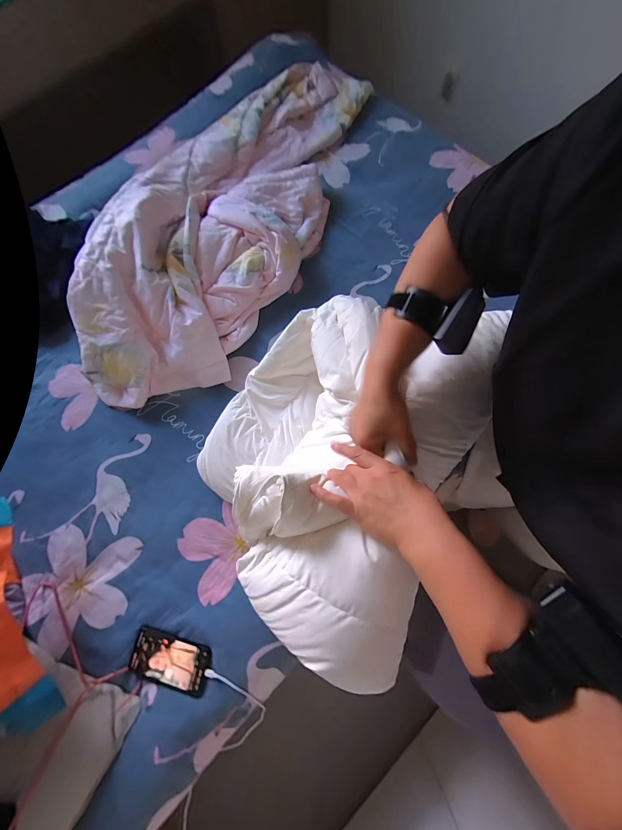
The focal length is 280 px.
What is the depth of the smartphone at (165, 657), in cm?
57.2
